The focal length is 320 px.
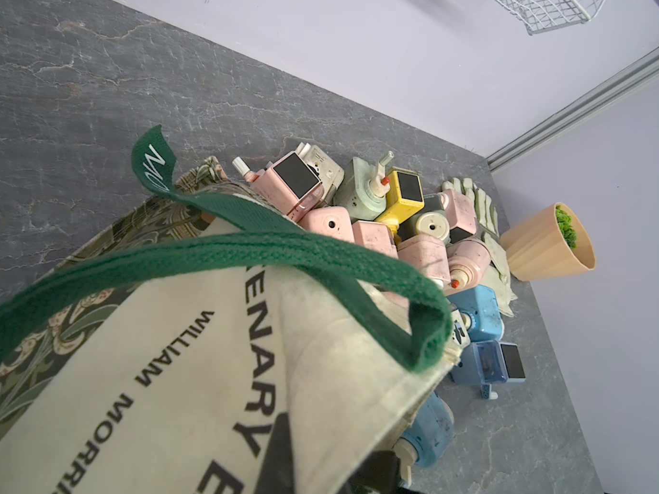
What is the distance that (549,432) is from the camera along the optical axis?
0.63 metres

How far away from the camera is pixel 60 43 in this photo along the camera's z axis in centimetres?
33.4

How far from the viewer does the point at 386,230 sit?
42.9cm

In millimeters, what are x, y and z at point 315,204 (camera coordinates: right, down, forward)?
(-18, -47, 384)

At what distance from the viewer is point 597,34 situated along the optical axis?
0.64 metres

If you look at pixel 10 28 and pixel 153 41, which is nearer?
pixel 10 28

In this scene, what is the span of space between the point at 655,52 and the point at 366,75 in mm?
570

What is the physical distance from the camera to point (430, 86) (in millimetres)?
663

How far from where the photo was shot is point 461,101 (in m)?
0.72

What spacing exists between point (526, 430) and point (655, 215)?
45.8 cm

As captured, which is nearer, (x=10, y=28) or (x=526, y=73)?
(x=10, y=28)

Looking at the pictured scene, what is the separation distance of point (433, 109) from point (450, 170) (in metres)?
0.13

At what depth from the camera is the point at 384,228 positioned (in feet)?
1.41

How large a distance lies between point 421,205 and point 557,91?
0.52m

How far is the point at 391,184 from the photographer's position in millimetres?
478

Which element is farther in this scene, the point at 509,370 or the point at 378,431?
the point at 509,370

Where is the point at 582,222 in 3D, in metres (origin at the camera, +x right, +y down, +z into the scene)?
(0.543, -0.050, 0.769)

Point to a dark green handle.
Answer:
(176, 263)
